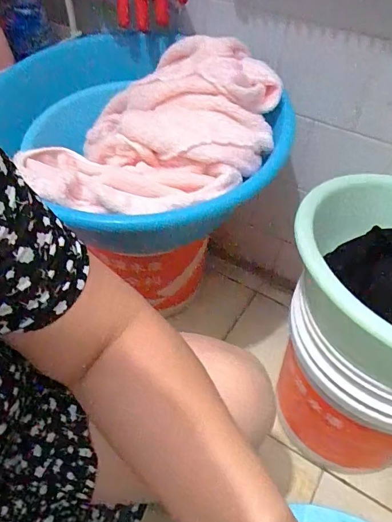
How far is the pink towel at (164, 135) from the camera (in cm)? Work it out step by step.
Opposite edges: (65, 206), (267, 64)
Physical size ≈ 34.2 cm
Size in pixels = √((267 - 65)² + (206 - 64)²) = 247 px
Focal length ≈ 410 px
Depth = focal length · physical size / size in pixels = 410 · 34.2 / 247 = 56.8 cm
